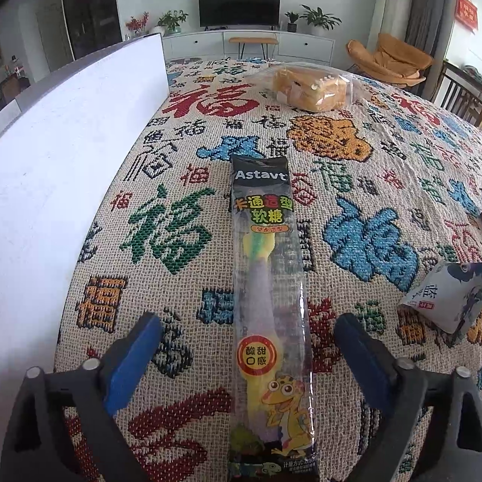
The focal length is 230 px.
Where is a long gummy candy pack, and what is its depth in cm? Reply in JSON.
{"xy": [268, 293], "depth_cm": 11.5}
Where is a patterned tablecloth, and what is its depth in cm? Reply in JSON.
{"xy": [375, 188], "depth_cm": 16.8}
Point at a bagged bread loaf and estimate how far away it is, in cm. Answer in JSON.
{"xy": [310, 87], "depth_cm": 19.5}
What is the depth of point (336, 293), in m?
0.12
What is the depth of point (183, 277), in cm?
12.7
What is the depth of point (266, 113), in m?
0.23
